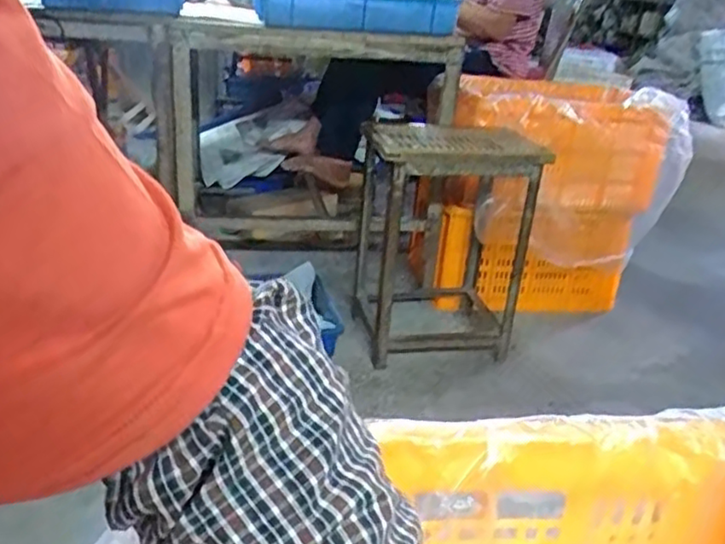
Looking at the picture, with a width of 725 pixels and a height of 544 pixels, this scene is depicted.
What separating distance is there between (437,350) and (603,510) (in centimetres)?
112.2

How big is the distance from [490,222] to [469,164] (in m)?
0.346

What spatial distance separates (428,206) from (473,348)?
1.229 ft

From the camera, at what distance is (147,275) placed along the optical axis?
0.212 meters

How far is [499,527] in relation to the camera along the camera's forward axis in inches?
15.43

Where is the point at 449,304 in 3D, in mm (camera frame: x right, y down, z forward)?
(210, 80, 1620)

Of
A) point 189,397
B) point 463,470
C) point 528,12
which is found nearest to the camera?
point 189,397

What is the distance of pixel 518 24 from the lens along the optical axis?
1792mm

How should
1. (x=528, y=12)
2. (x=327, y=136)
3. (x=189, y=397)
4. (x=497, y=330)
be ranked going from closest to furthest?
(x=189, y=397) → (x=497, y=330) → (x=528, y=12) → (x=327, y=136)

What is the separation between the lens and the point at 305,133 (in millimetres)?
2142

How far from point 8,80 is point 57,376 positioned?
3.34 inches

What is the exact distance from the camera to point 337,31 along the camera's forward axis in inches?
55.77

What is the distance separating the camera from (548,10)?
2072 mm

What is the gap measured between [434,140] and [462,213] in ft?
1.030

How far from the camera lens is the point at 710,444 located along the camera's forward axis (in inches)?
14.70

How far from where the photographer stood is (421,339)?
1.571 meters

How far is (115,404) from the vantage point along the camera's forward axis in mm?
213

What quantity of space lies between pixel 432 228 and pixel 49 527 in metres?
1.046

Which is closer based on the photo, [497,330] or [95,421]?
[95,421]

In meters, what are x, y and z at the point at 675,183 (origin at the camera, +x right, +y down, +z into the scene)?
(0.722, -0.203, 1.537)

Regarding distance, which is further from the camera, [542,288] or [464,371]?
[542,288]

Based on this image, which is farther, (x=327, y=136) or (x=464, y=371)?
(x=327, y=136)

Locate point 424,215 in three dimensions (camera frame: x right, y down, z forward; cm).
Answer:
(15.3, -14.0, 165.0)
